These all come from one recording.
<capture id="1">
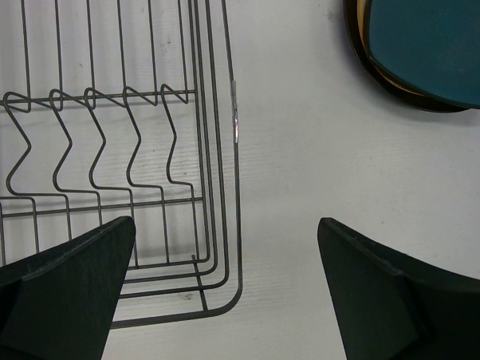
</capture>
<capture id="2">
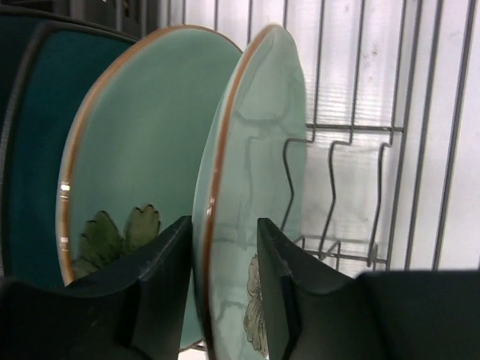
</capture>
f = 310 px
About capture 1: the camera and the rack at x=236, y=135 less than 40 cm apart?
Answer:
Yes
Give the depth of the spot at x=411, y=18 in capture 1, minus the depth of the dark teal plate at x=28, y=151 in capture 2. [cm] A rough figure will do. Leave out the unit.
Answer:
20
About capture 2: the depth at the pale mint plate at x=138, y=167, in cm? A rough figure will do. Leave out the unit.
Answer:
15
